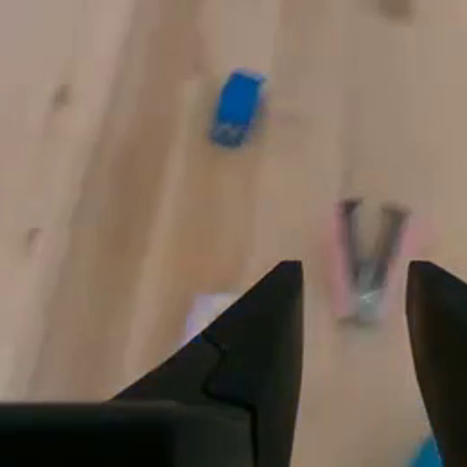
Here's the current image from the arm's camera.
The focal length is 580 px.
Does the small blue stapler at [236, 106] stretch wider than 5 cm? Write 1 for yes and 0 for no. 0
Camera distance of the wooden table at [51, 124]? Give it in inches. It's 10.9 in away.
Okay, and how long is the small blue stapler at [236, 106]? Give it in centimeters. Estimated 4.0 cm.
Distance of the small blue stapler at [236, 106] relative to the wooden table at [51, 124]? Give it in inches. About 3.5 in apart.
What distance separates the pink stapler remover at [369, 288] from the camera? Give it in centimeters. I'd say 26.5 cm.
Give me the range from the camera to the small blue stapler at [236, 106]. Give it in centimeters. Around 28.3 cm.
